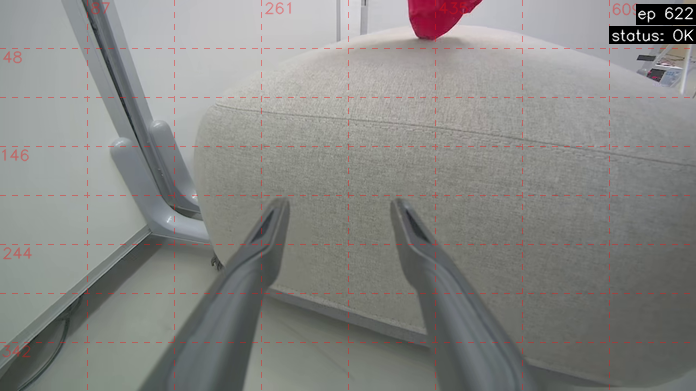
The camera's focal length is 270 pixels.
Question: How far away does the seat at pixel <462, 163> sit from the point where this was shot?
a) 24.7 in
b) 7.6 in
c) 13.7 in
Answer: b)

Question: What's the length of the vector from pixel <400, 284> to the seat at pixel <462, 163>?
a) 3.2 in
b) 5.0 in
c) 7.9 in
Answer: b)

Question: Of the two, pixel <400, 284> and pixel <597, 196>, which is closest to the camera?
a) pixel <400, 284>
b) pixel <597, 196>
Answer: b)

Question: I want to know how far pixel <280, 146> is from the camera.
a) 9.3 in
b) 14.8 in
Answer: a)

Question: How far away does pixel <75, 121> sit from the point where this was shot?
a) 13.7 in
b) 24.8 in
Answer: a)

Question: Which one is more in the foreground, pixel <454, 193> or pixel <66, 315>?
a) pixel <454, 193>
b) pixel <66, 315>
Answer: a)

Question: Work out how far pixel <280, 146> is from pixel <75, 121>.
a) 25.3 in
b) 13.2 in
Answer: b)

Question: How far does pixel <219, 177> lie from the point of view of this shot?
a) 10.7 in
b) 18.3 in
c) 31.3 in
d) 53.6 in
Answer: a)

